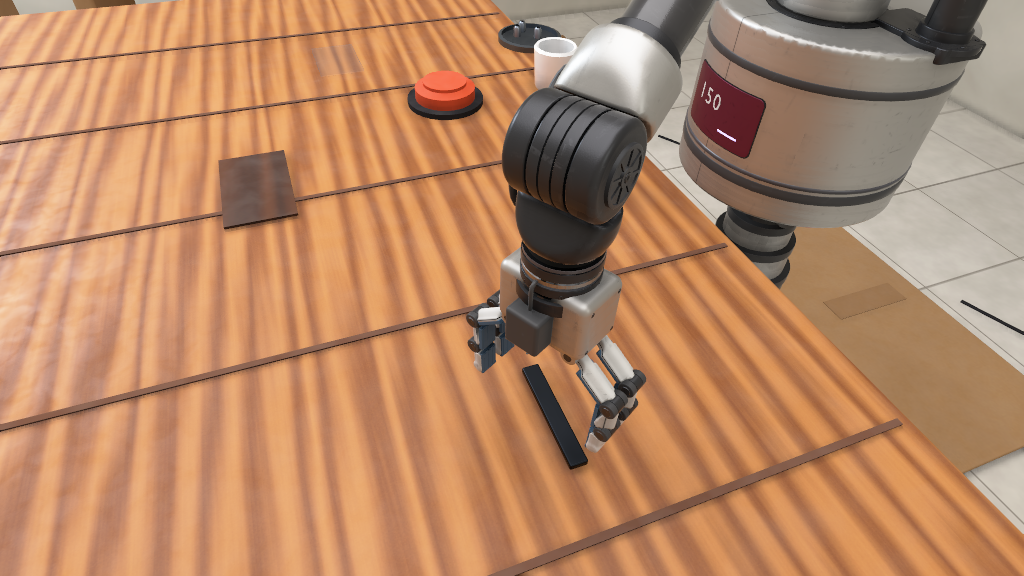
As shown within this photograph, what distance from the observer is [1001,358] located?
178.6 cm

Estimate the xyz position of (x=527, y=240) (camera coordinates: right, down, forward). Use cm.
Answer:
(1.1, -3.3, 42.8)

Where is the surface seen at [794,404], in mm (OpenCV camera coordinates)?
(307, 127, 660)

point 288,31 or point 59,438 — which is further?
point 288,31

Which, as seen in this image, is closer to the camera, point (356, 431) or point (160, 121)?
point (356, 431)

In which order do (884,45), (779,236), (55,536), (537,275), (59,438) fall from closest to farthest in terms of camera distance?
(537,275) → (55,536) → (59,438) → (884,45) → (779,236)

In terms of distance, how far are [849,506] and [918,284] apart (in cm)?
180.3

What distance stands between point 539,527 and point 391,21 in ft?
4.06

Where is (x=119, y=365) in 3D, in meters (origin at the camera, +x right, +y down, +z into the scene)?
(-0.434, 0.086, 0.671)

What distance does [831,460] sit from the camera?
612mm

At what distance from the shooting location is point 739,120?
0.85 meters

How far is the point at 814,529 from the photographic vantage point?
56.0cm

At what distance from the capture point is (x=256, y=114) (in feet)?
3.54

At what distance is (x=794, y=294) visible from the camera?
1957 millimetres

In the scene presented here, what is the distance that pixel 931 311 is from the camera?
6.297ft

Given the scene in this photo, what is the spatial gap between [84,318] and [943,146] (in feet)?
10.50

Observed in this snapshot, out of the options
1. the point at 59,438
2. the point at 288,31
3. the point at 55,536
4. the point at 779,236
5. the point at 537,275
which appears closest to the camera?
the point at 537,275

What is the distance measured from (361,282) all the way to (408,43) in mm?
758

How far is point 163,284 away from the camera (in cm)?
76.5

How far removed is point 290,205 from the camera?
881 millimetres

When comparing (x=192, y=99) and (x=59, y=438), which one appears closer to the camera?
(x=59, y=438)

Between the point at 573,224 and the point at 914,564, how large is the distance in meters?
0.45

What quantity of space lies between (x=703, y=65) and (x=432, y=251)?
0.49 metres
